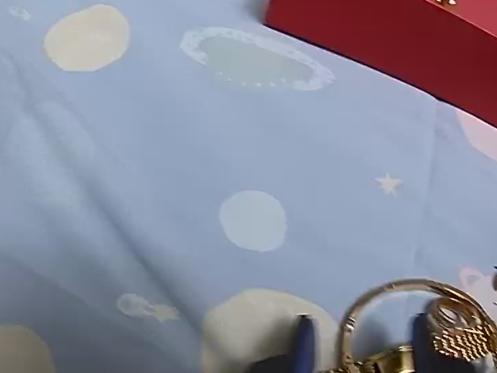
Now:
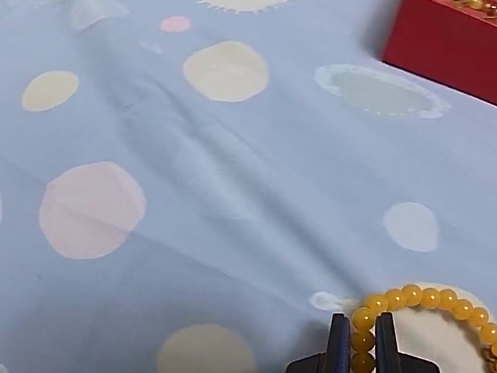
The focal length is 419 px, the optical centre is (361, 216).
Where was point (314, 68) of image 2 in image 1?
[182, 32]
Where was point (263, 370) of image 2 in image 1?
out of view
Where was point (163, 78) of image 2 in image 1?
[24, 47]
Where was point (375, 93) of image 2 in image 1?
[245, 60]
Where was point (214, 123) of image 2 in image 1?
[58, 96]
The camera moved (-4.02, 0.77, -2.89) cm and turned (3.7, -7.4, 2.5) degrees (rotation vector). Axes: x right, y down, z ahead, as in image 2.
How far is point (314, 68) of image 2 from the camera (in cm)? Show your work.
Same point in image 1: (182, 32)
Lens distortion: too large to triangulate
Depth ≈ 21.7 cm
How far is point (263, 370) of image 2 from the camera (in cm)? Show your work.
Same point in image 1: out of view, so can't triangulate
Depth ≈ 12.8 cm
